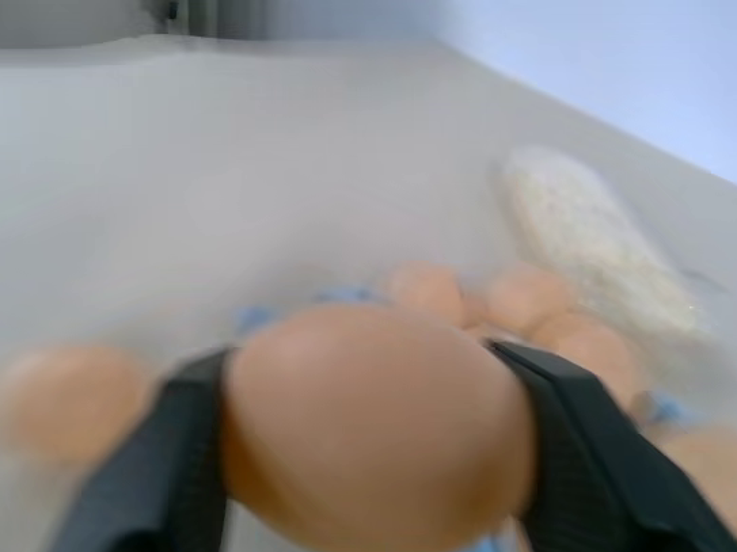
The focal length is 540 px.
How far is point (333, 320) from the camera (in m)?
0.08
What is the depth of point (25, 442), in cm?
14.7
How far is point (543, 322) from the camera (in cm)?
21.9
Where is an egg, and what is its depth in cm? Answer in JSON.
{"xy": [379, 437], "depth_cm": 7.2}
